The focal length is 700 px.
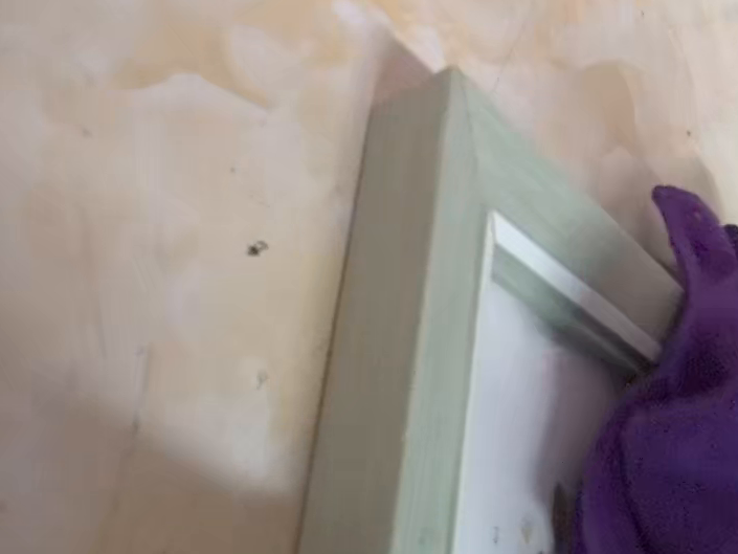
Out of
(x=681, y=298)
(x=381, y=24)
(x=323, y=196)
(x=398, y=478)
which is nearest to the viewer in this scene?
(x=398, y=478)

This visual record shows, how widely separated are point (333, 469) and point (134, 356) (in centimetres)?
3.6

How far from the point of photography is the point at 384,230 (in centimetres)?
12.3

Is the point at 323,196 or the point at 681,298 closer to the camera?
the point at 323,196

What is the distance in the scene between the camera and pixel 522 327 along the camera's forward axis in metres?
0.150

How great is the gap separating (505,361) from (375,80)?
58 millimetres

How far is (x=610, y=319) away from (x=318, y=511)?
8.7 centimetres

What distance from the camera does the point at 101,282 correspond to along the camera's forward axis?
92mm

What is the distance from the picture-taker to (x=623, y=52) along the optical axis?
234 mm

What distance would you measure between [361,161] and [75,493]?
0.075 meters

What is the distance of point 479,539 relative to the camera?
0.130 meters

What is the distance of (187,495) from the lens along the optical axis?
0.096m

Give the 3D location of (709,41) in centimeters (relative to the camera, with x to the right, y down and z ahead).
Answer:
(13.7, -8.8, 30.2)

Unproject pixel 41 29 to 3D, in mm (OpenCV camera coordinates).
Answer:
(-43, -30, 93)

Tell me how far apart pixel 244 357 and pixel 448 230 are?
4.0cm

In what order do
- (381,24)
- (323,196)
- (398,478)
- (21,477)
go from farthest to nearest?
1. (381,24)
2. (323,196)
3. (398,478)
4. (21,477)

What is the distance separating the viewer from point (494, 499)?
13.5 centimetres

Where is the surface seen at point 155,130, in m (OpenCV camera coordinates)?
(-0.031, -0.020, 0.103)

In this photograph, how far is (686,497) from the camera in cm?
13.4

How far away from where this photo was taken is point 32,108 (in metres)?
0.091

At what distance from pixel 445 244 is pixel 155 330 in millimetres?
49

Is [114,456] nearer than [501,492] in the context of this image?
Yes

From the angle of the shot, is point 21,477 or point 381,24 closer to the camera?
point 21,477
